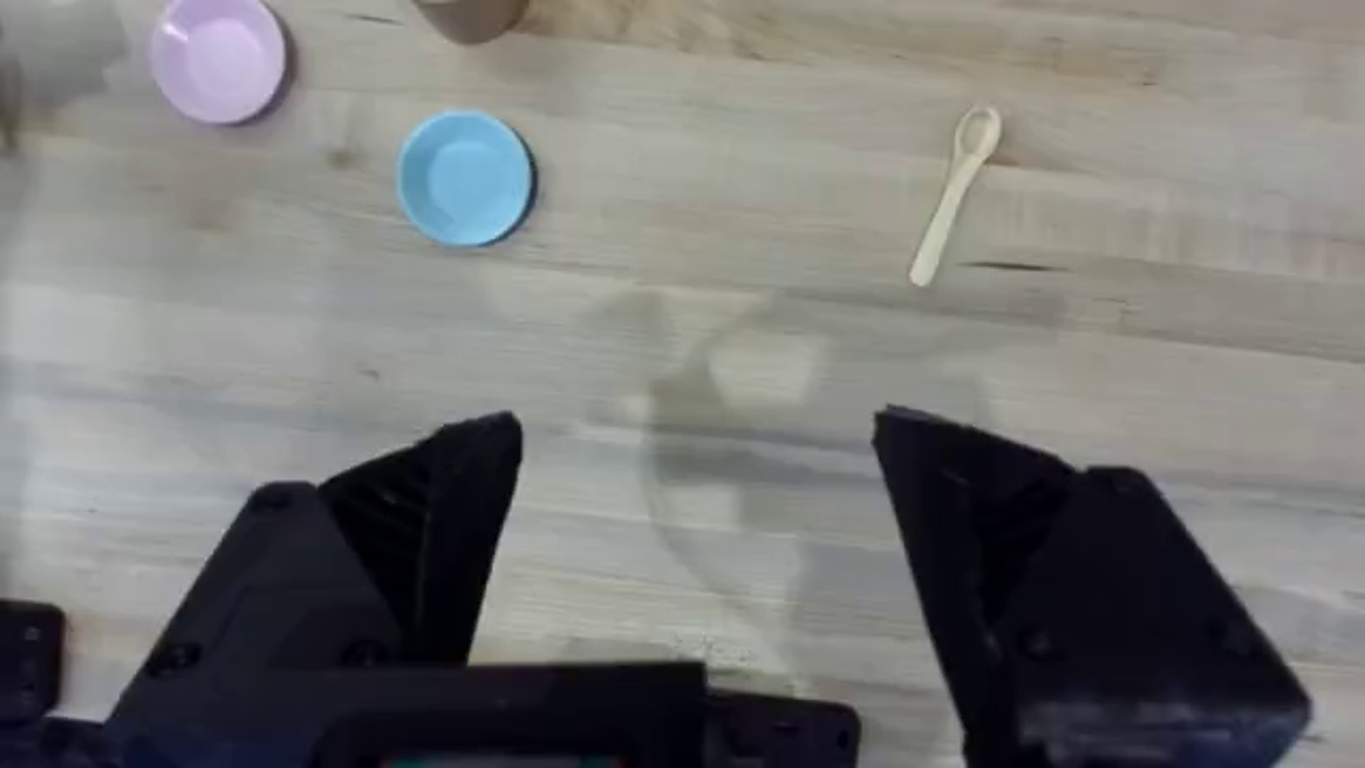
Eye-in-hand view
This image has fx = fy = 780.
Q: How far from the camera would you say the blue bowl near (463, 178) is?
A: Roughly 46.2 cm from the viewpoint.
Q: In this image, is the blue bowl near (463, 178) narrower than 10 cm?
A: yes
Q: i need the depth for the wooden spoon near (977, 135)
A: 45.8 cm, roughly.
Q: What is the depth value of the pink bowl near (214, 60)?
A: That's 46.1 cm.
